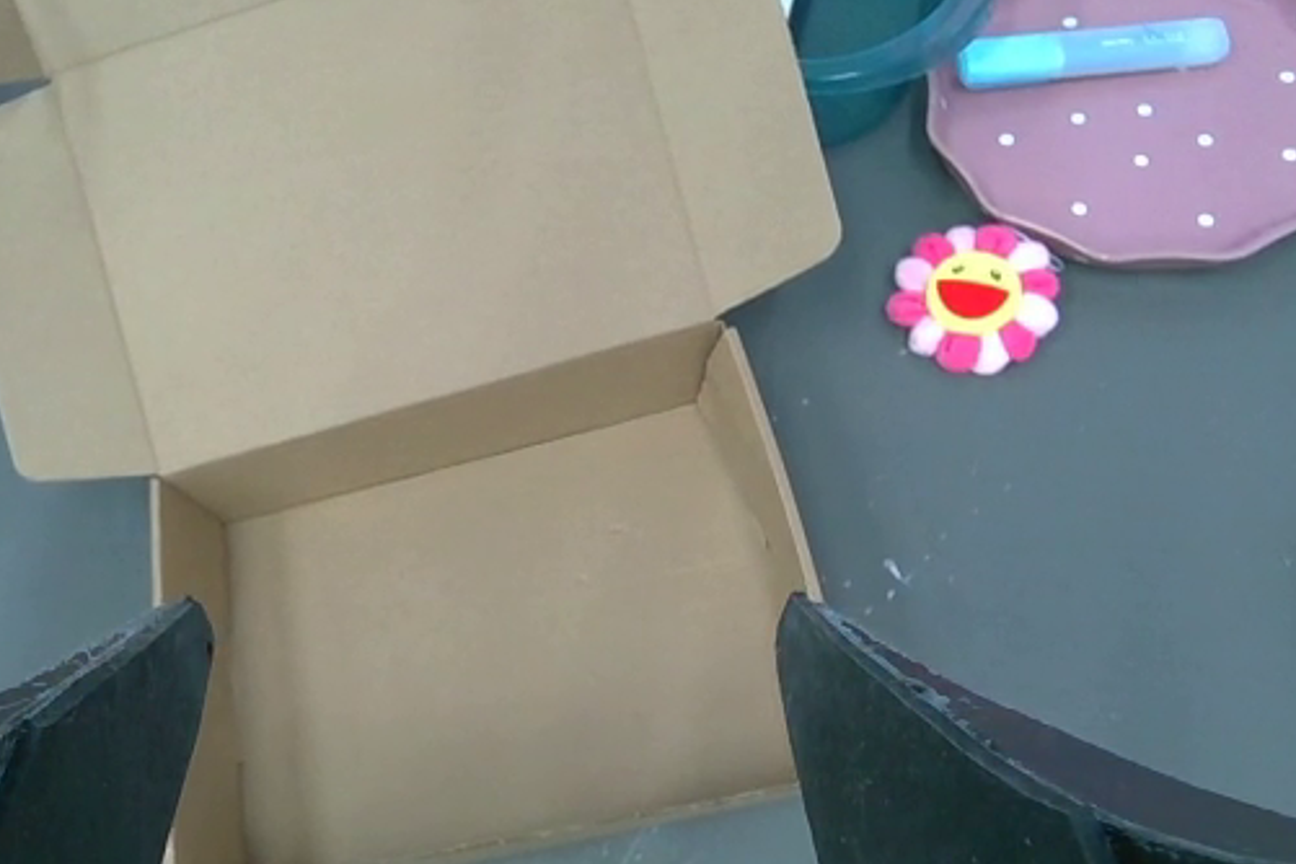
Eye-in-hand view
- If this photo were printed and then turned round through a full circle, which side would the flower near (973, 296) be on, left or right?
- Right.
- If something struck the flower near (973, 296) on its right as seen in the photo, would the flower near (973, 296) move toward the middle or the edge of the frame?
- The middle.
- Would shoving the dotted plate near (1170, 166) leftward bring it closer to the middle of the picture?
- Yes.
